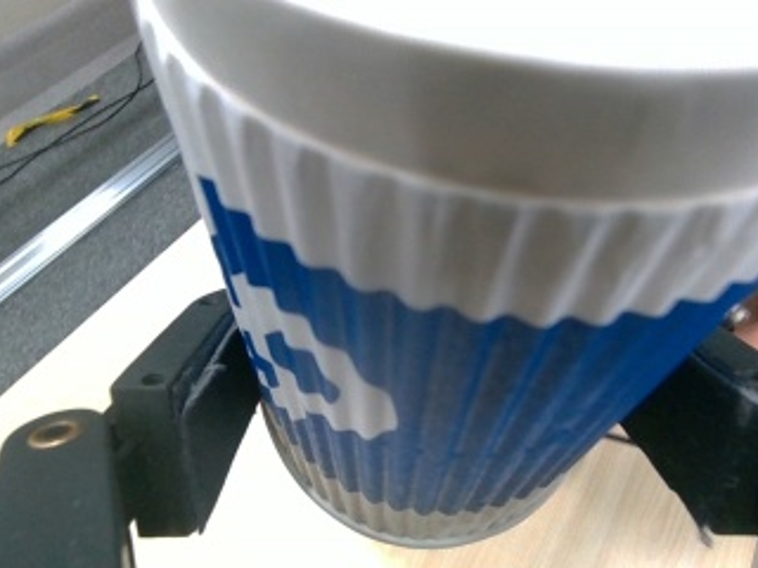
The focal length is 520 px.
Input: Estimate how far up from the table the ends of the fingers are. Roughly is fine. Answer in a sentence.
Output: The drop is 35 cm.
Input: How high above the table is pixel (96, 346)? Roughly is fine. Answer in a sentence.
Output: It's 0 cm up.
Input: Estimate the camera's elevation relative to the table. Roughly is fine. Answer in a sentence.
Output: The camera is at 45 cm.
